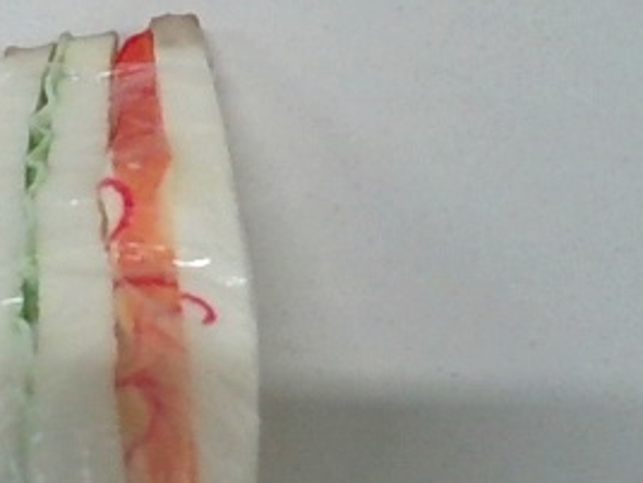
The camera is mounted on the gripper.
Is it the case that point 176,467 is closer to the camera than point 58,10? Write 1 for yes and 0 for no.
1

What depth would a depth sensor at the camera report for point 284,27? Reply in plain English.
The range from the camera to point 284,27 is 22.0cm.

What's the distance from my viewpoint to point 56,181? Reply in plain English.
From the lens, point 56,181 is about 14.8cm away.

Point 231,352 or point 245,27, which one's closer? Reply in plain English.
Looking at point 245,27 and point 231,352, the camera sits closer to point 231,352.

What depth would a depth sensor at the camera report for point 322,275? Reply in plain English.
From the lens, point 322,275 is about 22.2cm away.

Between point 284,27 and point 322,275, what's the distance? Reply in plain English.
The segment joining point 284,27 and point 322,275 has a length of 5.9cm.

